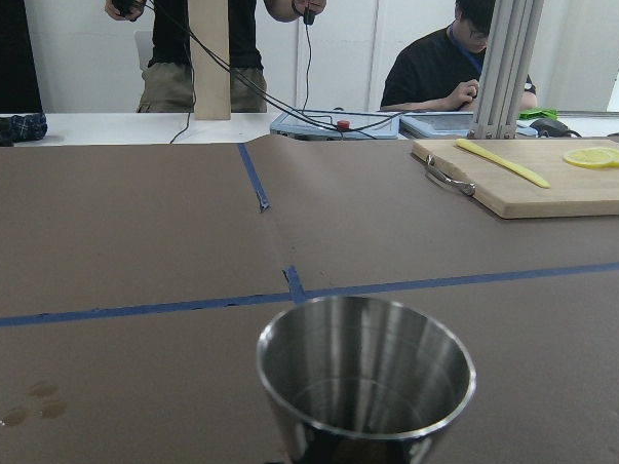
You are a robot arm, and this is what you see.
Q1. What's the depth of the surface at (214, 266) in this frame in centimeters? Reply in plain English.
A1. The camera is 37.2 cm from the surface at (214, 266).

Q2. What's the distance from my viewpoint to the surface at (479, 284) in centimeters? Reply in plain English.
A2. Looks like 36.4 cm.

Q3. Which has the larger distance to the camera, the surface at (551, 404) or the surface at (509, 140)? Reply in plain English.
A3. The surface at (509, 140).

